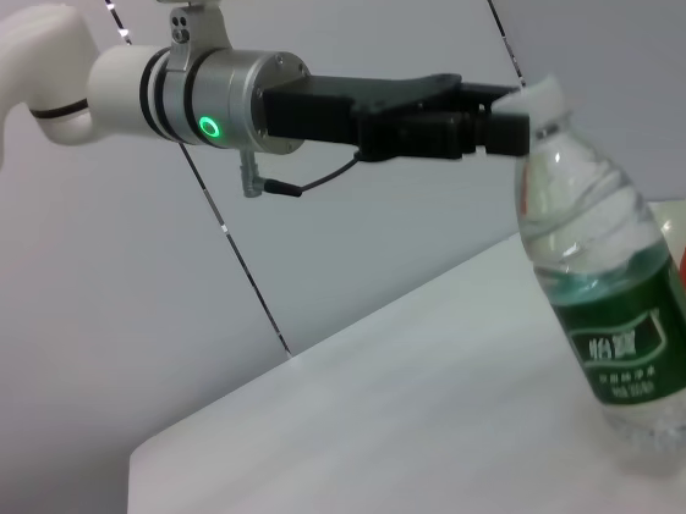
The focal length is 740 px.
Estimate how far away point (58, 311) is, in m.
0.78
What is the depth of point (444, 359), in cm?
63.7
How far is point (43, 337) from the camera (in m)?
0.77
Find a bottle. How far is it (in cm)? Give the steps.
Position in the image: (596, 248)
Edge pixels: (546, 296), (664, 241)
Apparent span = √((664 − 546)² + (296 − 241)²) = 130 px
True span ≈ 5.8 cm
Distance from the camera = focal length × true span / apparent span = 740 × 5.8 / 130 = 33.0 cm
